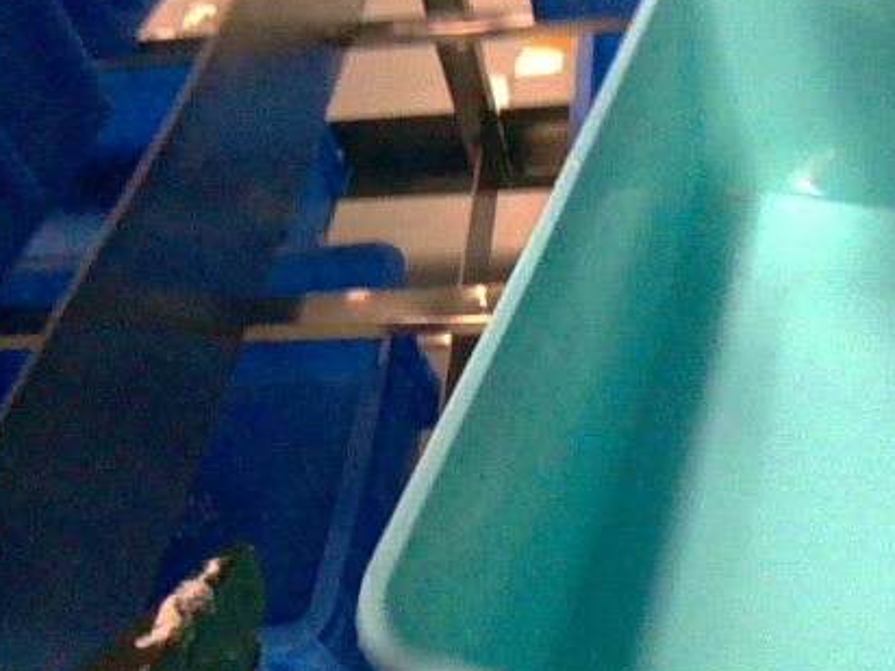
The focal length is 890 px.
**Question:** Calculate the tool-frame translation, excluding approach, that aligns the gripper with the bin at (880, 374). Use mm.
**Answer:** 108 mm to the right, then 85 mm down.

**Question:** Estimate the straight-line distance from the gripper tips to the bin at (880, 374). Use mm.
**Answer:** 230 mm.

